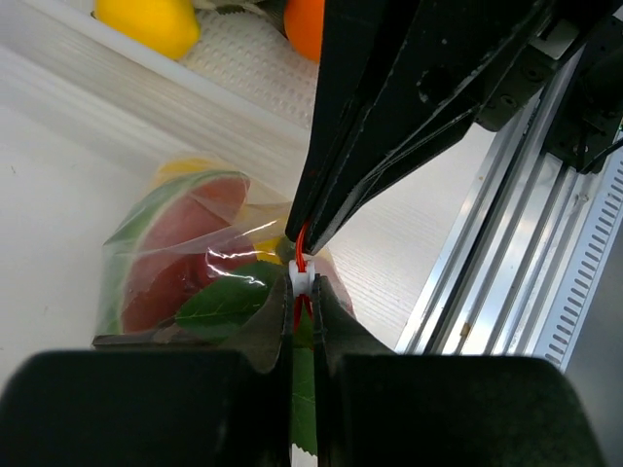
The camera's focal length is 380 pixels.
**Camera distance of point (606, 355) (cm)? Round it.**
It's roughly 40 cm from the lens.

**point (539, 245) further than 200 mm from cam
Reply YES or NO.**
YES.

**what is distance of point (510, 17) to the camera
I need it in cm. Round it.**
Roughly 7 cm from the viewpoint.

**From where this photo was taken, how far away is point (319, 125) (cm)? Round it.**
Close to 11 cm.

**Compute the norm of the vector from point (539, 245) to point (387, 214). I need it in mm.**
~173 mm

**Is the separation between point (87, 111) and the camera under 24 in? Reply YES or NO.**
YES.

